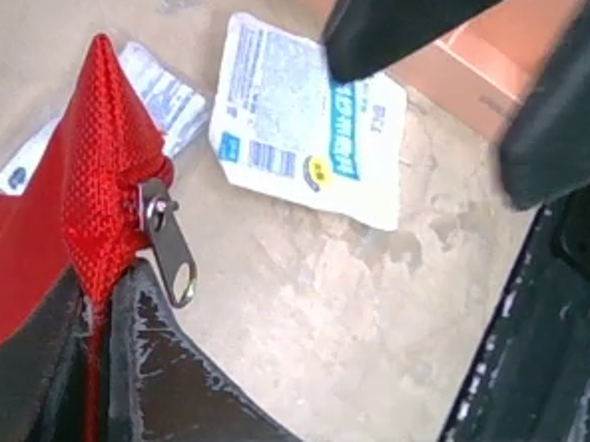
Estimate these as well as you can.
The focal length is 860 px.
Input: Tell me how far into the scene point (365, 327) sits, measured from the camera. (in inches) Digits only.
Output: 18.4
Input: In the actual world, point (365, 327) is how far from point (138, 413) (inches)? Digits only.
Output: 15.3
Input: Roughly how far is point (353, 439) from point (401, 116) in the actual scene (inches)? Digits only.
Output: 6.9
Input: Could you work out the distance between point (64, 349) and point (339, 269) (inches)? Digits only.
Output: 14.5
